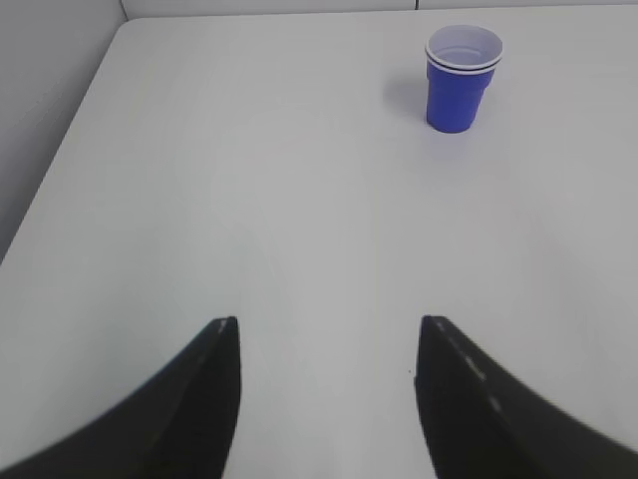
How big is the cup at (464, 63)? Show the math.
Actual span ≈ 10.2 cm
Edge pixels: (464, 25), (464, 130)
Span in pixels = 130 - 25 = 105 px
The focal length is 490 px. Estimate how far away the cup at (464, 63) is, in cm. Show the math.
Distance from the camera = focal length × actual span / span in pixels = 490 × 10.2 / 105 = 47.6 cm
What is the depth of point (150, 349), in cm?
37.1
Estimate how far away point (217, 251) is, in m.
0.426
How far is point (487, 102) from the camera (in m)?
0.542
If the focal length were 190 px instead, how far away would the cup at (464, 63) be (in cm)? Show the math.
Distance from the camera = focal length × actual span / span in pixels = 190 × 10.2 / 105 = 18.5 cm
